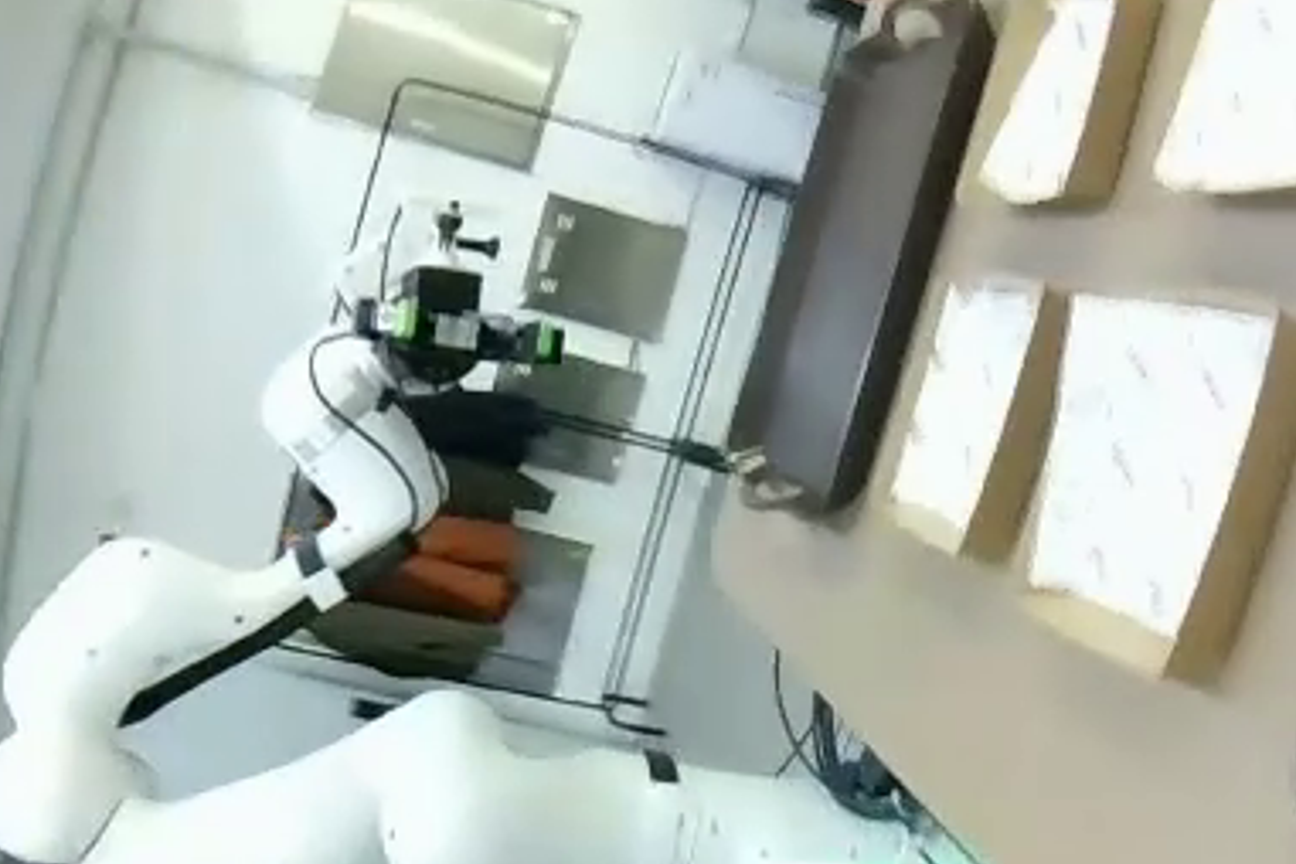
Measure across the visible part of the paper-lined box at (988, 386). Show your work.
Real span ≈ 14.6 cm
Endpoints: (941, 545), (1020, 281)
Span in the image = √((1020 − 941)² + (545 − 281)²) = 276 px
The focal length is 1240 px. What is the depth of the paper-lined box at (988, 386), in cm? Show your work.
Distance from the camera = focal length × real span ÷ span in the image = 1240 × 14.6 ÷ 276 = 65.6 cm
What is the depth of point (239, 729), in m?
4.36
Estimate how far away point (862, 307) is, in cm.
87.9
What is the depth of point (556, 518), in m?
4.53
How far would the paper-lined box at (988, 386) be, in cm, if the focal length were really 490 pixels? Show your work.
Distance from the camera = focal length × real span ÷ span in the image = 490 × 14.6 ÷ 276 = 25.9 cm
